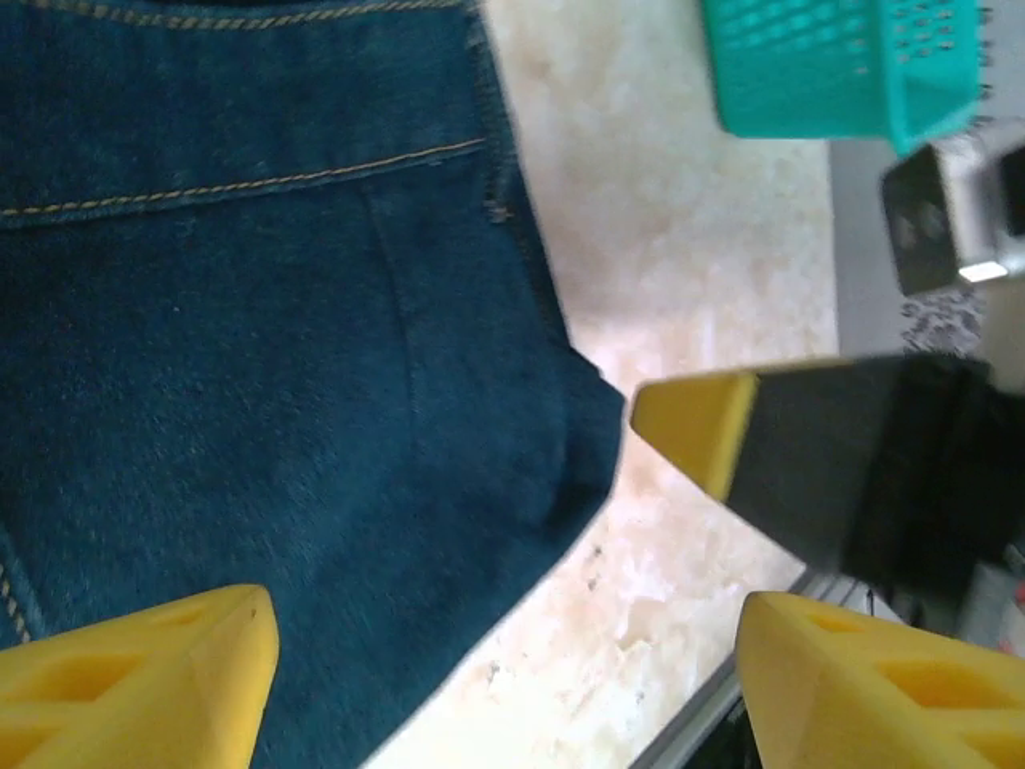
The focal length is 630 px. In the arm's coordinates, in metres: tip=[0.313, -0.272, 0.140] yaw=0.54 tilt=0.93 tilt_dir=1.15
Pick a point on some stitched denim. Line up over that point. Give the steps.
Stitched denim: at (293, 372)
Spot straight below the gripper: (256, 538)
Gap right in the image ≈ 0.010 m
Gap up in the image ≈ 0.040 m
Image right, in the arm's axes = (cos(yaw), sin(yaw)) = (cos(0.54), sin(0.54)) = (0.858, 0.514)
Image up, in the arm's axes = (-sin(yaw), cos(yaw)) = (-0.514, 0.858)
Move = gap right × image right + gap up × image up = 0.010 × (0.858, 0.514) + 0.040 × (-0.514, 0.858) = (-0.012, 0.039) m
Goal = tip + move = (0.313, -0.272) + (-0.012, 0.039) = (0.301, -0.233) m
Distance to move = √((-0.012)² + 0.039²) = 0.041 m
Lined up before the move (within 0.02 m)? 0.041 ≥ 0.02, so no
